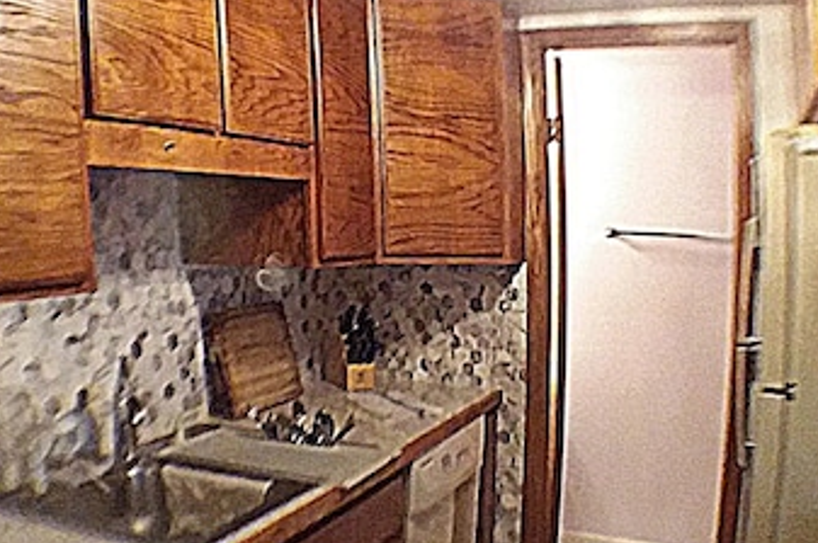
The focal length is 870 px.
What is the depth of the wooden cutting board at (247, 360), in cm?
255.7
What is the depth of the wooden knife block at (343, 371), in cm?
284.0
